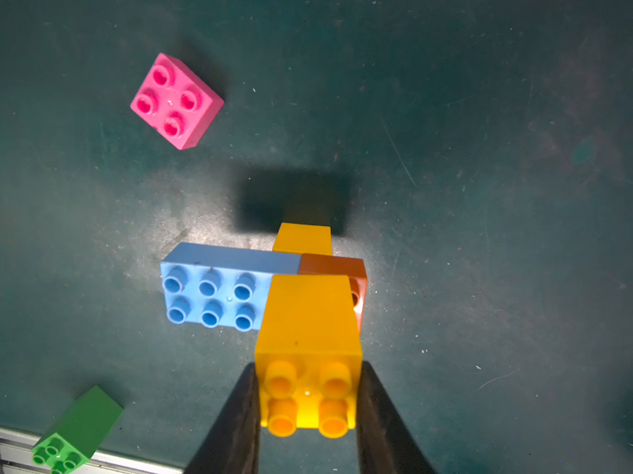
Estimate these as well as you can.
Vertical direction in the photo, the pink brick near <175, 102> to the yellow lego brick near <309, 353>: down.
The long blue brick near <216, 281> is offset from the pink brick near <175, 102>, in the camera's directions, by 2.7 centimeters to the right, 8.3 centimeters down and 1.7 centimeters back.
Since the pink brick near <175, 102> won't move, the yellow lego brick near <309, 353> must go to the left in the image to meet it.
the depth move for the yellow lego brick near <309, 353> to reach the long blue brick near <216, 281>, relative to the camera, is farther
